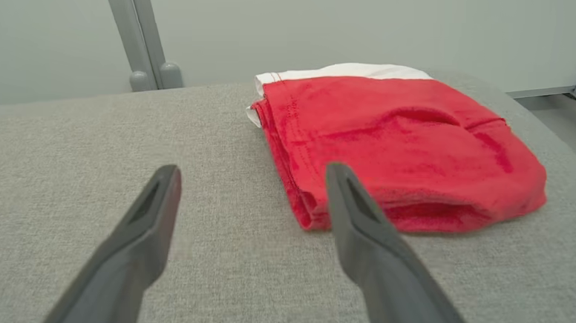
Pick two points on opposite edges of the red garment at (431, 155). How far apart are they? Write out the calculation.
Actual size ≈ 16.6 cm
Edge pixels: (272, 151), (536, 158)
Size in pixels = √((536 − 272)² + (158 − 151)²) = 264 px
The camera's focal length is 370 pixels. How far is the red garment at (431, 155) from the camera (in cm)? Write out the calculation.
Distance = focal length × actual size ÷ size in pixels = 370 × 16.6 ÷ 264 = 23.3 cm
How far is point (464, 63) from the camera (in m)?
0.747
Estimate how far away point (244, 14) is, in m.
0.661
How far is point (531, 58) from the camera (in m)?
0.748
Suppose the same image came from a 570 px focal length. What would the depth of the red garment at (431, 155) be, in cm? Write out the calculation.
Distance = focal length × actual size ÷ size in pixels = 570 × 16.6 ÷ 264 = 35.8 cm
